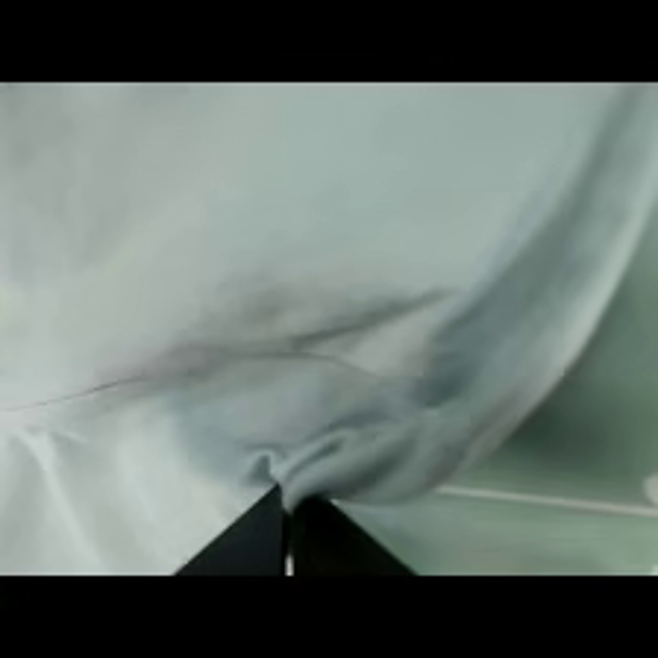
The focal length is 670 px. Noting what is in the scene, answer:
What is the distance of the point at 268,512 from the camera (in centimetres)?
16.7

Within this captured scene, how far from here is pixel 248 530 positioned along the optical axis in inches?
6.15
